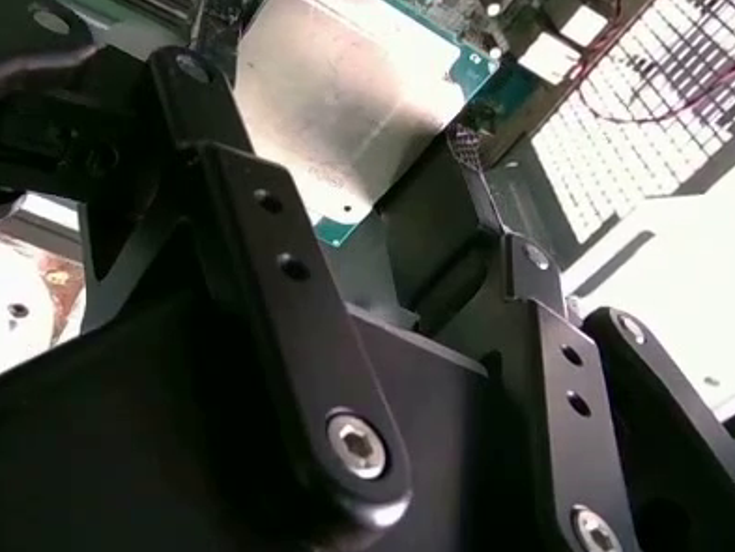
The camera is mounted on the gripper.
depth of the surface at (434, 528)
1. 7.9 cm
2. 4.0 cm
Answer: 1.
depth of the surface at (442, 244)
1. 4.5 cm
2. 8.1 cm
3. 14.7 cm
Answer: 3.
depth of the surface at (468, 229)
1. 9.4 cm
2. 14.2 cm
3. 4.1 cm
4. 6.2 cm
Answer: 2.
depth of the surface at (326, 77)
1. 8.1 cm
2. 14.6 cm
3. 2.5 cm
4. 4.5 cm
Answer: 2.
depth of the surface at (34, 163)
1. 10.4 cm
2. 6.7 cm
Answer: 1.
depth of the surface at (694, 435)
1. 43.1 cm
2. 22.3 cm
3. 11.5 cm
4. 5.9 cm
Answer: 3.
